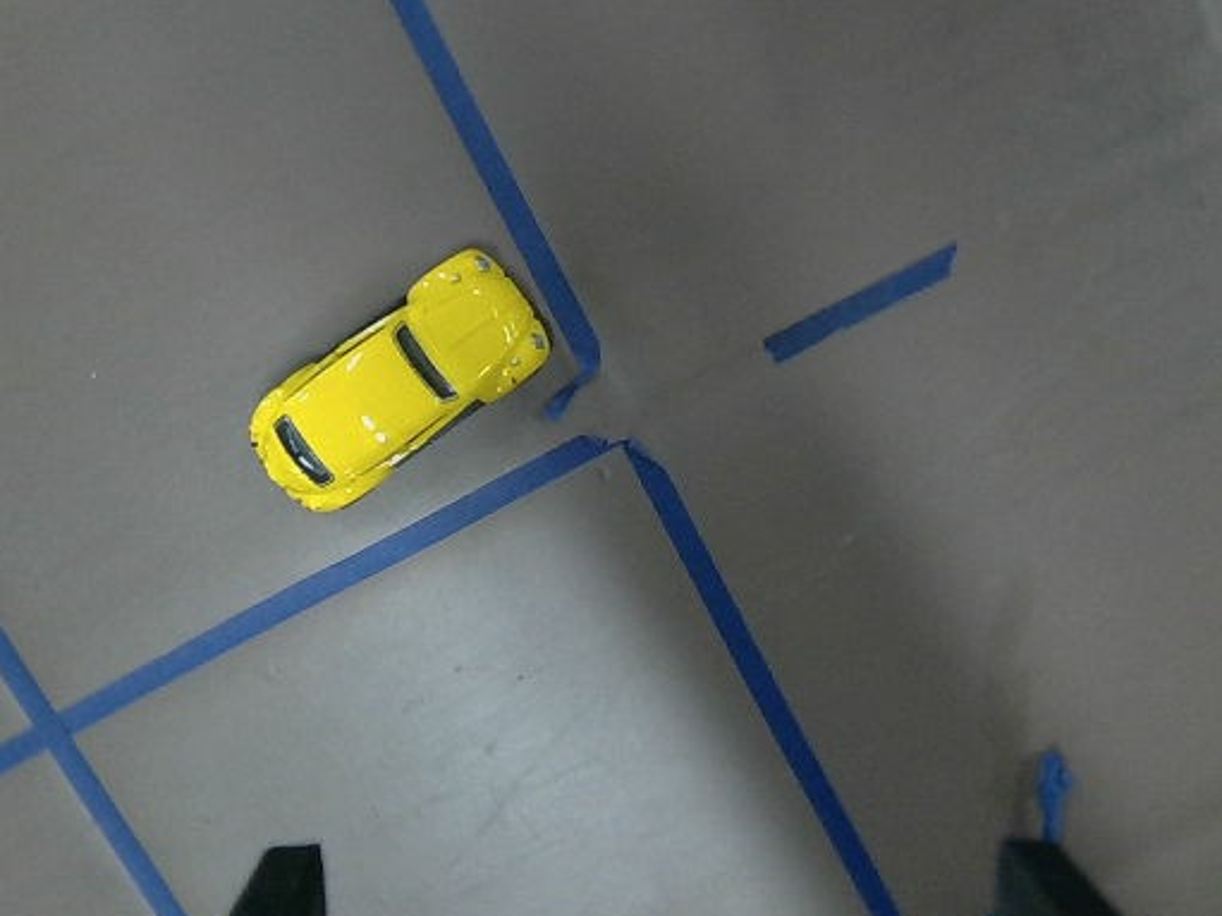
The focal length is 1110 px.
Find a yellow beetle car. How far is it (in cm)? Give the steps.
Location: (465, 336)
Edge pixels: (274, 477), (519, 294)
Apparent size = √((519 − 274)² + (477 − 294)²) = 306 px
True size ≈ 10.3 cm
Depth = focal length × true size / apparent size = 1110 × 10.3 / 306 = 37.4 cm
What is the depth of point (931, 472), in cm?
39.9
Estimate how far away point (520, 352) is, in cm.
37.1
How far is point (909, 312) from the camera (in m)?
0.390
